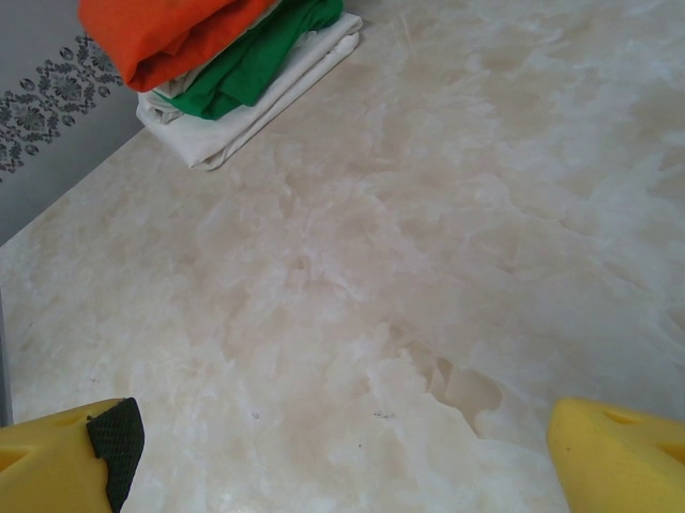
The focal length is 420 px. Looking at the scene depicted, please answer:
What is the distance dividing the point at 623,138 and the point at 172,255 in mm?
358

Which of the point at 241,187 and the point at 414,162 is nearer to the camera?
the point at 414,162

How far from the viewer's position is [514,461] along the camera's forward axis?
0.197 metres

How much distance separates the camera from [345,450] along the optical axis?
23.0 centimetres

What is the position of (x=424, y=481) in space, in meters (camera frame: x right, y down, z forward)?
(0.041, 0.109, 0.207)

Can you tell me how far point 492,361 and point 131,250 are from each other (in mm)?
346

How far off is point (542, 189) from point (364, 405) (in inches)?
6.90

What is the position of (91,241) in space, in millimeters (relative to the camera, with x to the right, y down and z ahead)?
(-267, -21, 445)

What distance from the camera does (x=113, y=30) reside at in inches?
14.38

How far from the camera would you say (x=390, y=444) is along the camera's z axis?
0.223 metres

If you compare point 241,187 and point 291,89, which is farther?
point 291,89

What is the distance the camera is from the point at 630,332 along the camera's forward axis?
20.7 centimetres

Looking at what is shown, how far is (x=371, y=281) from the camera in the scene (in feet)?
0.925

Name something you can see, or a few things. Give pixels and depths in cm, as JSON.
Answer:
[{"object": "green t-shirt", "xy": [257, 59], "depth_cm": 42.4}, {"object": "off-white t-shirt", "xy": [268, 102], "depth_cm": 42.4}]

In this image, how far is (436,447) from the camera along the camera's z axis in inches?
8.40

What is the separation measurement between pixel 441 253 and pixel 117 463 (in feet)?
0.728

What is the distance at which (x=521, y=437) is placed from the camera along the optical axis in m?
0.201

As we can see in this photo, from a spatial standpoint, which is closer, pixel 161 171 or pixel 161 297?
pixel 161 297
